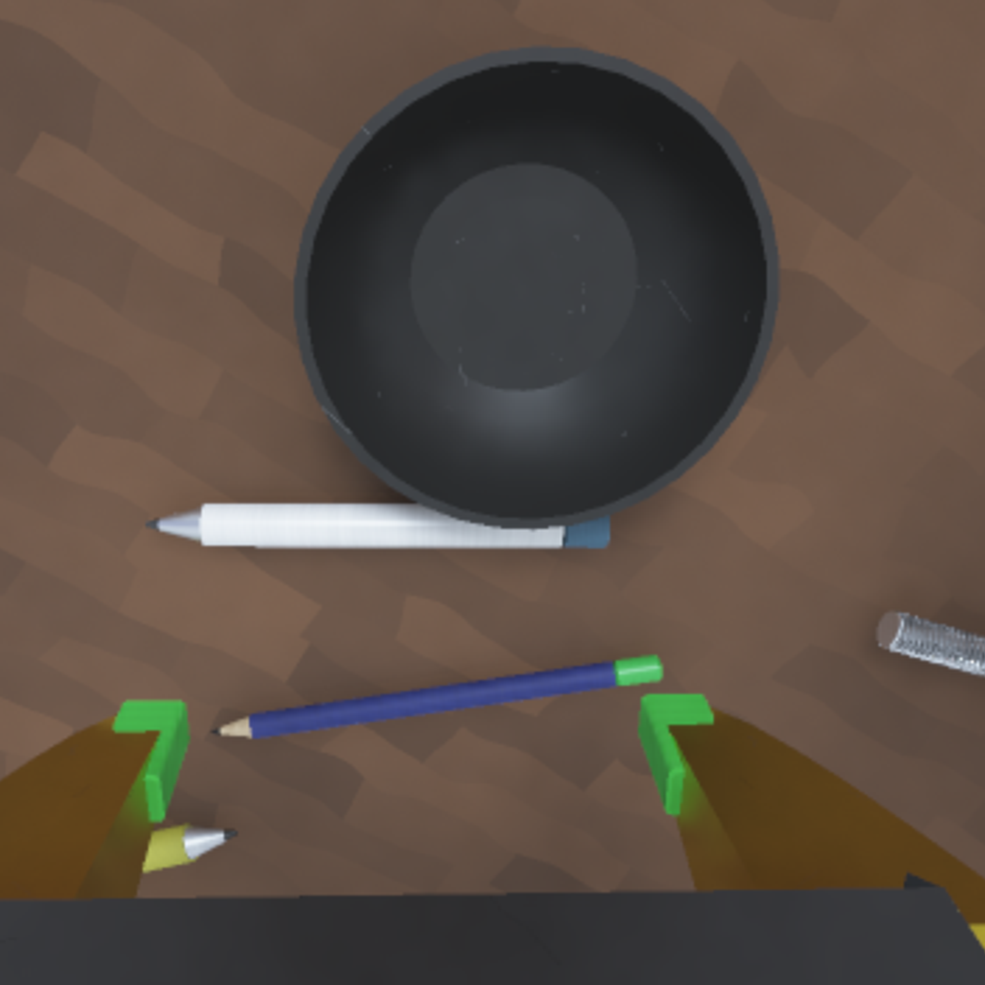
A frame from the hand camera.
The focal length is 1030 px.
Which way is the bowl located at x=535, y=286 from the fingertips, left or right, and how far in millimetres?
right 34 mm
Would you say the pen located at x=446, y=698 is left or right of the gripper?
right
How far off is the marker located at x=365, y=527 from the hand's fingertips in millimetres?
approximately 118 mm
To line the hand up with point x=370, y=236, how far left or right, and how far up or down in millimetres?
left 10 mm and up 66 mm
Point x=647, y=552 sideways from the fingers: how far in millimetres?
right 71 mm
